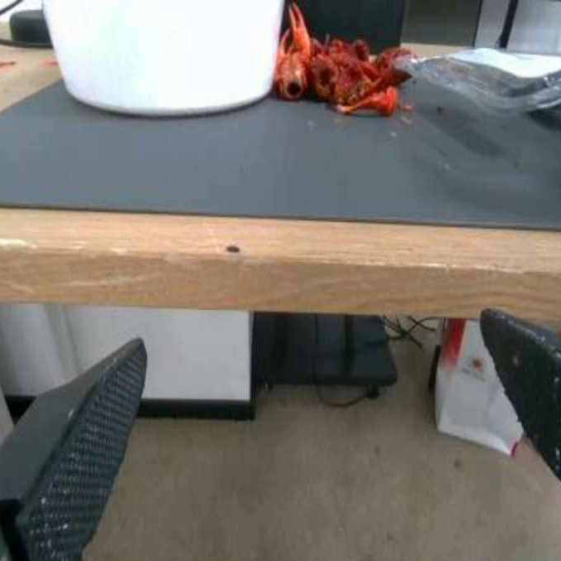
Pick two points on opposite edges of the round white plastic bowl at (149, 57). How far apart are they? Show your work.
True size ≈ 17.9 cm
Opposite edges: (56, 57), (275, 57)
Apparent size = 275 − 56 = 219 px
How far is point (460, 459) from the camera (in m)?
1.088
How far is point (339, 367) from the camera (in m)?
1.217
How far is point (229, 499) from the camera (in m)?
0.987
